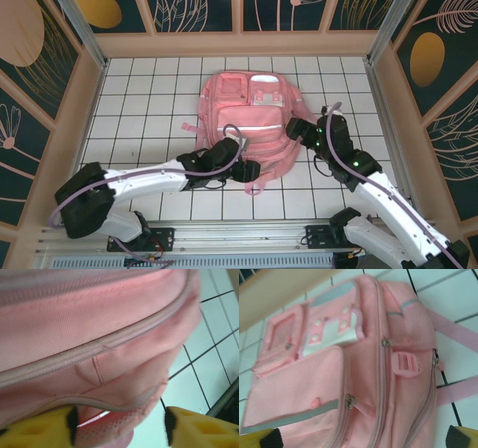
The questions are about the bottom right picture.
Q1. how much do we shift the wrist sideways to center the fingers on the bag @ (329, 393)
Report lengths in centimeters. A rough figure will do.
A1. 4 left

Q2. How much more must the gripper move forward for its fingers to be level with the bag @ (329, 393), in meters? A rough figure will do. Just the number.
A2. 0.11

